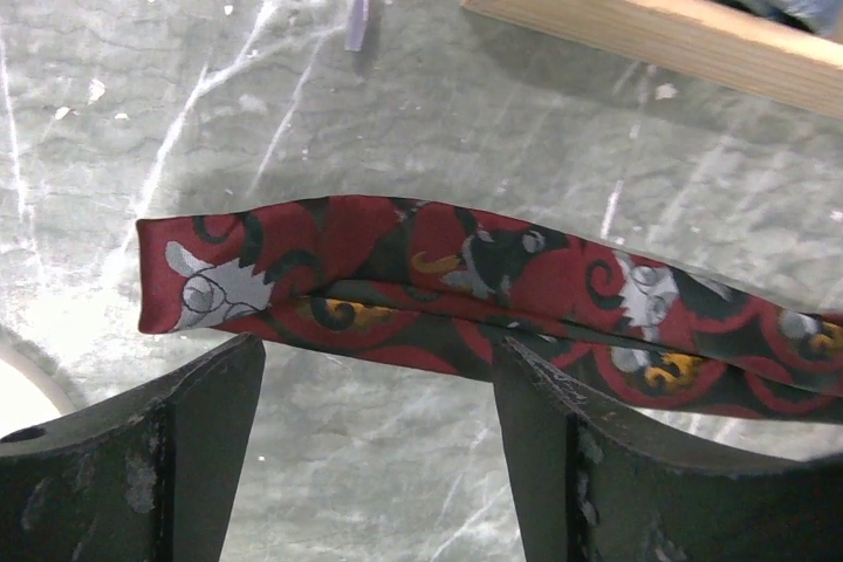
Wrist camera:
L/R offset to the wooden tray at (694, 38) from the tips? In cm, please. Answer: right: 9.8 centimeters
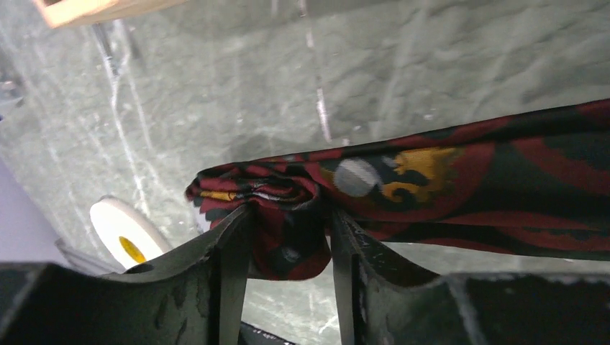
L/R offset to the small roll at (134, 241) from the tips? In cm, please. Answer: left: 16.1 centimeters
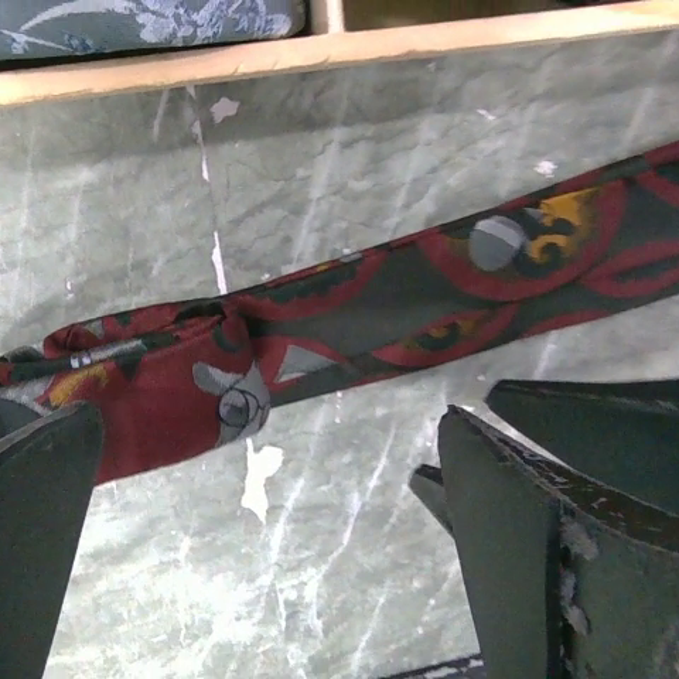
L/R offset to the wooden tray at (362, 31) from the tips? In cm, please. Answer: right: 2.2 centimeters
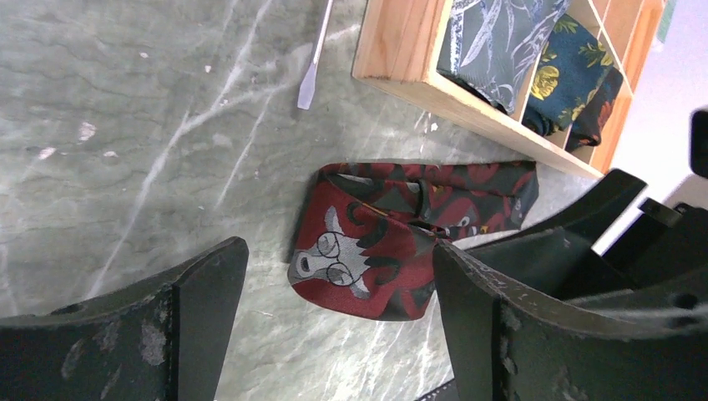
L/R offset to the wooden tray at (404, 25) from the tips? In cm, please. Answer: right: 3.0 centimeters
